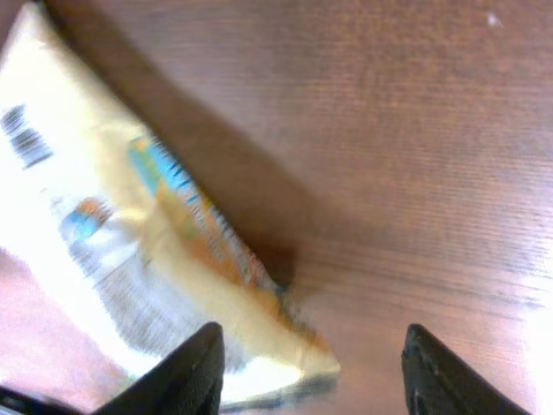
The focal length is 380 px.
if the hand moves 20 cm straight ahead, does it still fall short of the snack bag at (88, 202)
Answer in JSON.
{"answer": false}
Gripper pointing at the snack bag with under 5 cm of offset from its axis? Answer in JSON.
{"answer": false}
